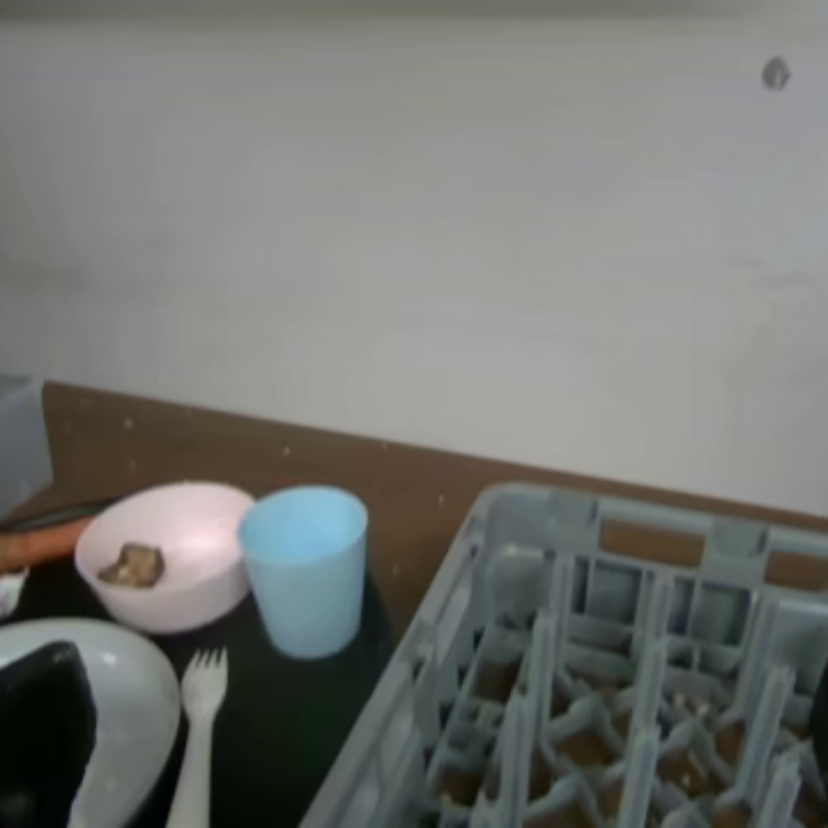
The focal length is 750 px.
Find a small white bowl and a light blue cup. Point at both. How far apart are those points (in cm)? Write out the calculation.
Small white bowl: pixel (180, 518), depth ≈ 54.2 cm
Light blue cup: pixel (302, 530), depth ≈ 48.0 cm
Difference in the image plane ≈ 10.0 cm
Depth difference = 54.2 − 48.0 = 6.2 cm
Straight-line distance = √(difference in the image plane² + depth difference²) = √(10.0² + 6.2²) = 11.8 cm
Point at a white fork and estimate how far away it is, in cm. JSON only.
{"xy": [205, 679], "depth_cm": 43.0}
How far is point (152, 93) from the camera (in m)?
0.67
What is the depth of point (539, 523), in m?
0.47
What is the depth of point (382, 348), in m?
0.70
